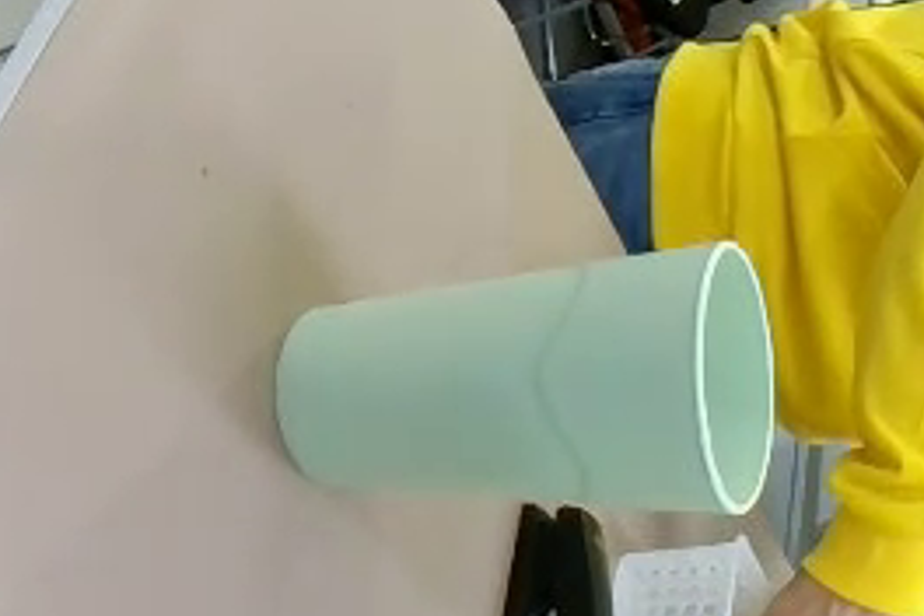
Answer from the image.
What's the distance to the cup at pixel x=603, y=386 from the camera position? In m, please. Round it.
Maybe 0.38 m.
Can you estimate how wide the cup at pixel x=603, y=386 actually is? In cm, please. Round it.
I'd estimate 7 cm.
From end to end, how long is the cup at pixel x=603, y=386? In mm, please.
Around 175 mm, longest side.
